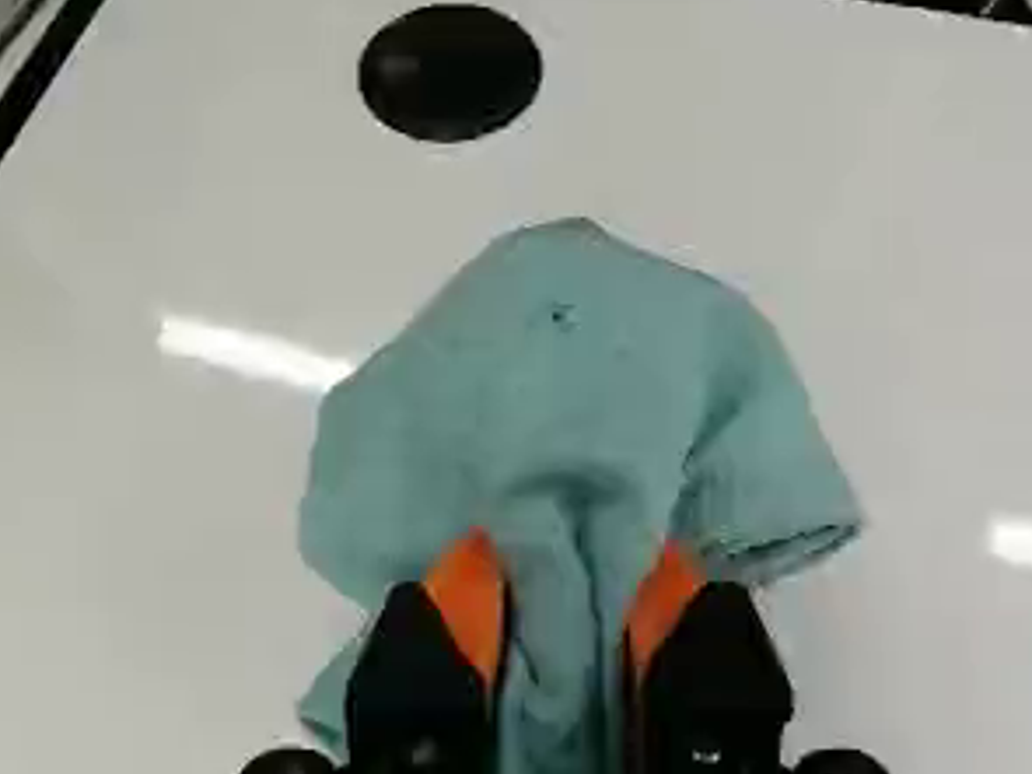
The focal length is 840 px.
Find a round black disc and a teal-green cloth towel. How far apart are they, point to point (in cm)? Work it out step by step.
Round black disc: pixel (449, 71), depth ≈ 39.8 cm
Teal-green cloth towel: pixel (589, 404), depth ≈ 13.7 cm
Difference in the image plane ≈ 17.2 cm
Depth difference = 39.8 − 13.7 = 26.1 cm
Straight-line distance = √(difference in the image plane² + depth difference²) = √(17.2² + 26.1²) = 31.3 cm
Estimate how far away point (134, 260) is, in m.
0.350
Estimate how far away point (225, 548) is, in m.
0.301
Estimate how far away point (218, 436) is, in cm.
31.8
